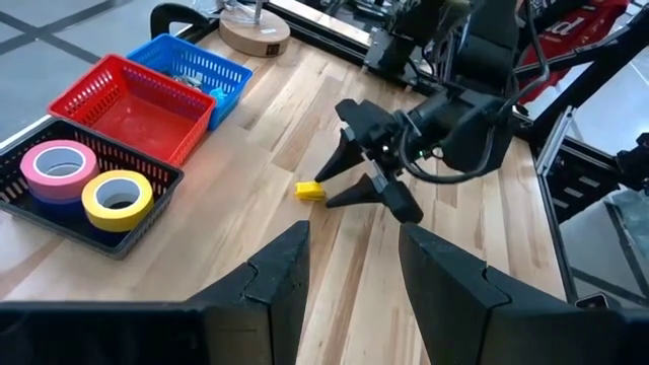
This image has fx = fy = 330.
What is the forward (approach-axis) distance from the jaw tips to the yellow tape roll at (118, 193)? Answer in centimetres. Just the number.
22.0

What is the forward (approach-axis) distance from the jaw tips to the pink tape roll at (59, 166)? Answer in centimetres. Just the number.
23.2

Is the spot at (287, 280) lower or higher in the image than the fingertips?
lower

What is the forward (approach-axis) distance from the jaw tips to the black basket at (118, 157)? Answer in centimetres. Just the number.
25.9

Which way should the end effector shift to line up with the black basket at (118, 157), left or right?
left

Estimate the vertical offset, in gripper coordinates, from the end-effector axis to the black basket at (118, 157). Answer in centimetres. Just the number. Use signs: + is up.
-4.1

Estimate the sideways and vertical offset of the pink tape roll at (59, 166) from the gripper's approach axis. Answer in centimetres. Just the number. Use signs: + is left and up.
29.4, -4.3

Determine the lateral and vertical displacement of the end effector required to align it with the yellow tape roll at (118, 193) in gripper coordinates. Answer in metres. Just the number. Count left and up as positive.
0.229, -0.068

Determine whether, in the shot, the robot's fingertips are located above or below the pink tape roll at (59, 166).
below

